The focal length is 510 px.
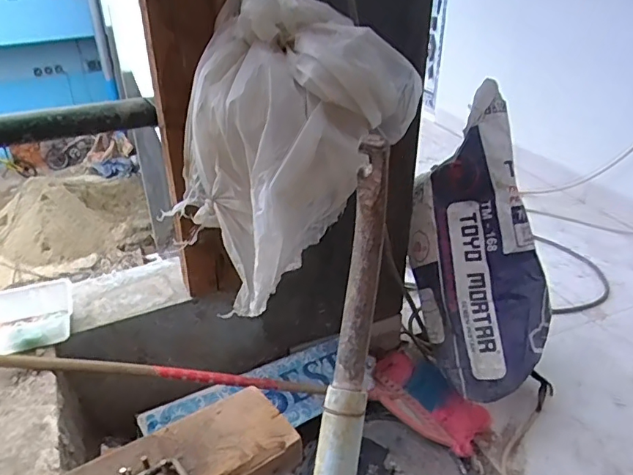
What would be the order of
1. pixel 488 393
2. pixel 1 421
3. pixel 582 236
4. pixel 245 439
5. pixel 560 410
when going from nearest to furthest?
pixel 245 439 → pixel 1 421 → pixel 488 393 → pixel 560 410 → pixel 582 236

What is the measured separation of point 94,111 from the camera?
2.423 feet

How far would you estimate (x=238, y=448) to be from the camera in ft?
1.939

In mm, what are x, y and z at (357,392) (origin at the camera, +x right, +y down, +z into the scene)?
(21, 78, 259)

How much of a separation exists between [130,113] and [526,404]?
3.062 ft

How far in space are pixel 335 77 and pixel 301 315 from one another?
53.8 centimetres

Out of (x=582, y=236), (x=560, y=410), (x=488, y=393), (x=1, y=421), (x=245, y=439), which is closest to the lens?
(x=245, y=439)

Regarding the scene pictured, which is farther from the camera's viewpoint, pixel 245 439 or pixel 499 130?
pixel 499 130

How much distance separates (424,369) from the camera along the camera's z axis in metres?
1.163

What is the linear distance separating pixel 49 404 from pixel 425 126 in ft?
6.738

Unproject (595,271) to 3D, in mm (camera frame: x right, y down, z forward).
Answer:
(817, 100, 1500)

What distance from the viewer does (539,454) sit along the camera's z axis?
0.971m

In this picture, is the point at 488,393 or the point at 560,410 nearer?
the point at 488,393

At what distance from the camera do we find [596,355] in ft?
3.861

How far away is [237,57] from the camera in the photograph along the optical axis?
646mm

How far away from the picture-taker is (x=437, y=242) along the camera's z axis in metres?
0.967

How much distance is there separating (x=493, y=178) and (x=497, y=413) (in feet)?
1.551

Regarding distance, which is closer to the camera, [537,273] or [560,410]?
[537,273]

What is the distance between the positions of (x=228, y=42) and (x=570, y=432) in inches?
37.80

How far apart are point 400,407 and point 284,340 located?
0.266 metres

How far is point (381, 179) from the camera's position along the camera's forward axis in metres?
0.257

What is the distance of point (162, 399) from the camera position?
37.51 inches

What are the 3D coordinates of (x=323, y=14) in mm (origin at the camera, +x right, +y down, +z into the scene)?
(9, -283, 649)
